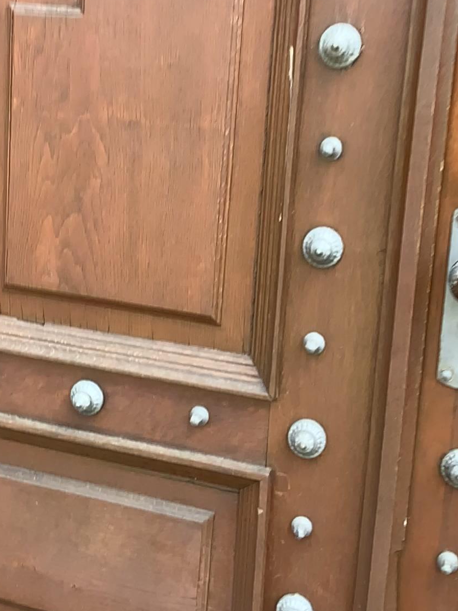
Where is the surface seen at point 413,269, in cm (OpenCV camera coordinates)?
(27, -5, 130)

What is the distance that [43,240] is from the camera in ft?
4.92

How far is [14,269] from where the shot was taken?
1.53 m

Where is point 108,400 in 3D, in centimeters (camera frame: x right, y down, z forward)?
(-21, 16, 152)

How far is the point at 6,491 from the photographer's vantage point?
163 centimetres

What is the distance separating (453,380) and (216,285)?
0.39 m

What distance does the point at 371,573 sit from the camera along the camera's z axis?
4.73 ft

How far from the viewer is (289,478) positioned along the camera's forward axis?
1452 mm

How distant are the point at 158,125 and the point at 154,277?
0.83 ft

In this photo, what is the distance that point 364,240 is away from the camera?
1.34m

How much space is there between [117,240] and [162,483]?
0.43 metres

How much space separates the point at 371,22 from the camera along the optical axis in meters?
1.26

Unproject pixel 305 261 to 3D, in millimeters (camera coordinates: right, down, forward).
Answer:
(120, -69, 1370)

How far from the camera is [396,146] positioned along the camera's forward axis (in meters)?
1.29

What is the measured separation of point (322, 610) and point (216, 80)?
0.87 m

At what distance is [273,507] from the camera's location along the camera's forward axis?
4.83 feet
